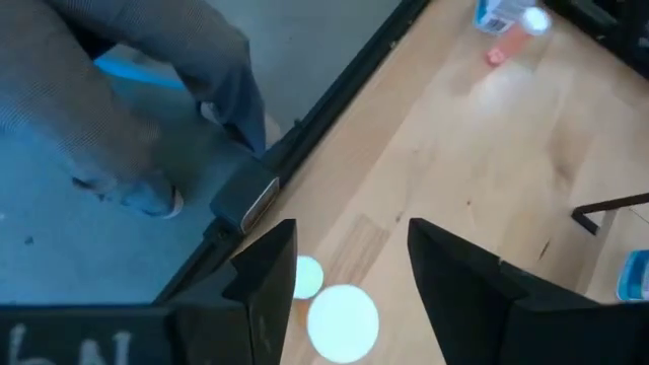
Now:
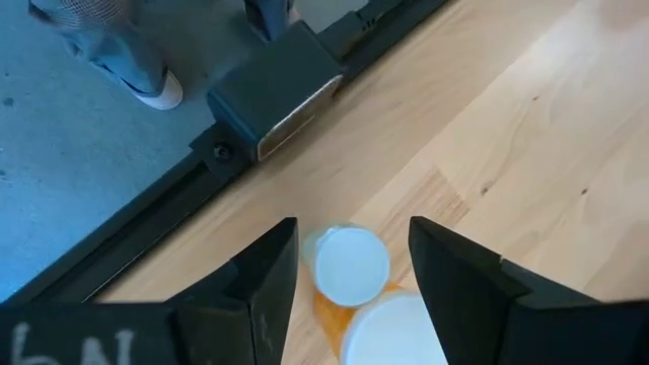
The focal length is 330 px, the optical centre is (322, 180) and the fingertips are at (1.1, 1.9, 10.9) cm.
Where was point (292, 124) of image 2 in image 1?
[258, 208]
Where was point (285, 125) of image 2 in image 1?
[253, 210]
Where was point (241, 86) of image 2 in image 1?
[225, 198]
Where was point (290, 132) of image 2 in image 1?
[260, 212]
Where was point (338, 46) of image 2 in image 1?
[273, 162]
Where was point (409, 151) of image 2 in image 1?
[340, 206]
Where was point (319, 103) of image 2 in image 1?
[272, 193]
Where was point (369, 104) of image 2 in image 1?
[307, 183]
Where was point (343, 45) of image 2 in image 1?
[277, 160]
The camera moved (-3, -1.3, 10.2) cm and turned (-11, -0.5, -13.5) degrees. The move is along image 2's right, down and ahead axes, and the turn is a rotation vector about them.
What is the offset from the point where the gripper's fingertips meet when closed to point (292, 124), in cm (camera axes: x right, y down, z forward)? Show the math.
In image 1: (258, 208)
Lens distortion: small
Corrected for the turn = (258, 208) rotated by (11, 0.5, 13.5) degrees = (263, 130)
Parallax in x = 263 - 292 = -29 px
Pixels from centre = 263 - 322 = -59 px
Depth = (focal length · move right - pixels from centre · move ahead) / parallax = (330 · (-3) - (-59) · 10.2) / (-29) = (-990 - (-601.8)) / (-29) = -388.2 / (-29) = 13.4 cm
Right of the camera = (x - centre x) · depth / focal length = (292 - 322) · 13.4 / 330 = -1.2 cm
Down from the camera = (y - centre y) · depth / focal length = (124 - 180) · 13.4 / 330 = -2.3 cm
Offset = (right, down, depth) - fingertips = (-1.2, -2.3, 13.4) - (1.1, 1.9, 10.9) = (-2.3, -4.2, 2.5) cm
If I closed now, would that point be between the fingertips? no
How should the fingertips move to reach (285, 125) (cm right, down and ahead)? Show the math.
In image 1: (253, 210)
Lens distortion: small
Corrected for the turn = (253, 210) rotated by (11, 0.5, 13.5) degrees = (258, 130)
Parallax in x = 258 - 285 = -27 px
Pixels from centre = 258 - 322 = -64 px
Depth = (focal length · move right - pixels from centre · move ahead) / parallax = (330 · (-3) - (-64) · 10.2) / (-27) = (-990 - (-652.8)) / (-27) = -337.2 / (-27) = 12.5 cm
Right of the camera = (x - centre x) · depth / focal length = (285 - 322) · 12.5 / 330 = -1.4 cm
Down from the camera = (y - centre y) · depth / focal length = (125 - 180) · 12.5 / 330 = -2.1 cm
Offset = (right, down, depth) - fingertips = (-1.4, -2.1, 12.5) - (1.1, 1.9, 10.9) = (-2.5, -4.0, 1.6) cm
If I closed now, would that point be between the fingertips? no
